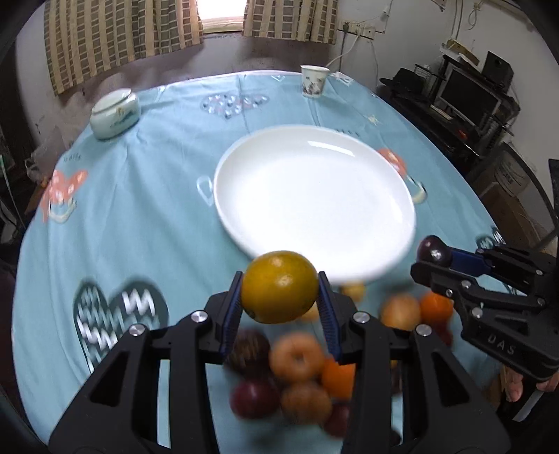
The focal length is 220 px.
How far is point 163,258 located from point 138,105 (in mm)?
406

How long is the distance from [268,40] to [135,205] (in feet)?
3.525

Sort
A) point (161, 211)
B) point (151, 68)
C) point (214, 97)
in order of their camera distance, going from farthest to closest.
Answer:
point (151, 68) → point (214, 97) → point (161, 211)

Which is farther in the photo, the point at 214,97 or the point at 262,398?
the point at 214,97

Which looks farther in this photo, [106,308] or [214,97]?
[214,97]

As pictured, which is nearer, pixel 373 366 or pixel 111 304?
pixel 373 366

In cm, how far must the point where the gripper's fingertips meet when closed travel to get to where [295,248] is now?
9.9

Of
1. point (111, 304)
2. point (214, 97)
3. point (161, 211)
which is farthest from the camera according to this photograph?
point (214, 97)

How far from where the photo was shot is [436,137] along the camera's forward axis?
2.623 ft

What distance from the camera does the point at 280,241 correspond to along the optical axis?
231 mm

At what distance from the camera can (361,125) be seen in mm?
411

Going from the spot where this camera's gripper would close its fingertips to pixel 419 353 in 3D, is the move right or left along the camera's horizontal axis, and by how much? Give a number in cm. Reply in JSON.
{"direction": "right", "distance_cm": 4.6}

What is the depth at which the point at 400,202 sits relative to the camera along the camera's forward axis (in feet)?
0.855

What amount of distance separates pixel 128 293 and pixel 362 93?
0.708 metres

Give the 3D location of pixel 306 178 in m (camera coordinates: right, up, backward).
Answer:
(0.037, 0.059, -0.292)

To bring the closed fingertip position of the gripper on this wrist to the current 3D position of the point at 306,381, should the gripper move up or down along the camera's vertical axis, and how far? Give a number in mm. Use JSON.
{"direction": "down", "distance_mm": 94}

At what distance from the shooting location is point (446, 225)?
268 mm

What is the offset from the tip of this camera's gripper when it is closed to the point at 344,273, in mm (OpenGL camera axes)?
(61, -13, -58)

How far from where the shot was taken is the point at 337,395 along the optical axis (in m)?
0.128

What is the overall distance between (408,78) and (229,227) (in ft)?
4.384

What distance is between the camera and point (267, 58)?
0.896 meters

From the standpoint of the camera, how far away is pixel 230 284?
0.669ft

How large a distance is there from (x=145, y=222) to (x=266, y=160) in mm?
187

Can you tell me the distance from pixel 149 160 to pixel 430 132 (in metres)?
1.175

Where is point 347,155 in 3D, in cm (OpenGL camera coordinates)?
(10.9, 10.6, -32.2)

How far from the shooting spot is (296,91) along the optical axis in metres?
0.498

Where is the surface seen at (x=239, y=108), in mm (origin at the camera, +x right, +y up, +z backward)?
(-89, 253, -426)
